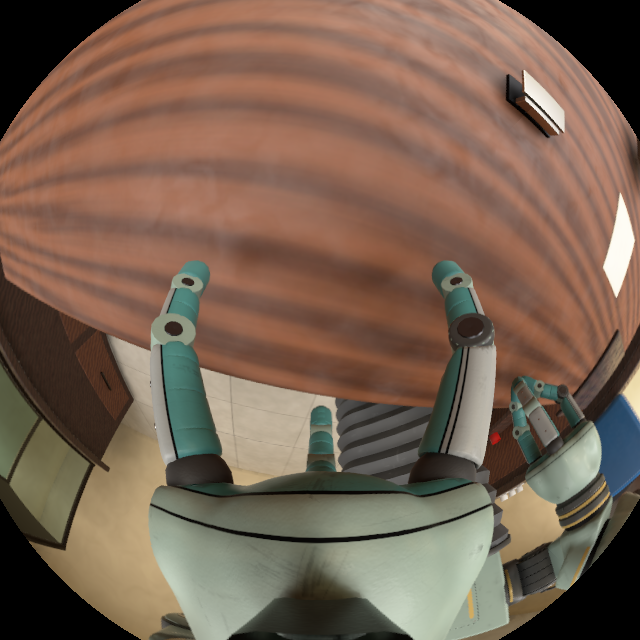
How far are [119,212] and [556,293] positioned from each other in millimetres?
457

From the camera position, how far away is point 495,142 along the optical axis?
0.09 m

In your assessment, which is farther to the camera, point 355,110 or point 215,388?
point 215,388

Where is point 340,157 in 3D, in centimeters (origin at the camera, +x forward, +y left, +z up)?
(11.0, -1.3, 10.0)

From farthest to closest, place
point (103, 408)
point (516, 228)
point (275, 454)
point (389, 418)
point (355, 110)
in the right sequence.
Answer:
point (275, 454) → point (103, 408) → point (389, 418) → point (516, 228) → point (355, 110)

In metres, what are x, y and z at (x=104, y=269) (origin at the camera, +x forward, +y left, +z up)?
(0.143, 0.218, 0.051)

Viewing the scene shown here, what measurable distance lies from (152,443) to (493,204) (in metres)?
3.88

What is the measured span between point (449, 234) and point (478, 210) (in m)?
0.03

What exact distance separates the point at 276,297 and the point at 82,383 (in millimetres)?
2054

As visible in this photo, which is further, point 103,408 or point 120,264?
point 103,408

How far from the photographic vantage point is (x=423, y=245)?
139 millimetres

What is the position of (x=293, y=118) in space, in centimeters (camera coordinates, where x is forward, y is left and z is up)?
(9.6, 1.6, 12.5)

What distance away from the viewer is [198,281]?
96 mm

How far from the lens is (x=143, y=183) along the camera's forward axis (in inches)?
4.26

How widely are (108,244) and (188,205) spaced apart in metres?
0.11

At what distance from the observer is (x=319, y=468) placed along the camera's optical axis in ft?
0.35

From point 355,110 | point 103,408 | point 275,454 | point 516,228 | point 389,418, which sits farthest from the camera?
point 275,454

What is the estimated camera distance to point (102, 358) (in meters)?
1.21

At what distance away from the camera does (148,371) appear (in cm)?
147.1

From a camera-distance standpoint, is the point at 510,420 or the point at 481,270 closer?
the point at 481,270

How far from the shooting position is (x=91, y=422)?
3.277ft

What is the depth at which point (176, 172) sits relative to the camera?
109 millimetres

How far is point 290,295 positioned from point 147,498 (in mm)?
3531
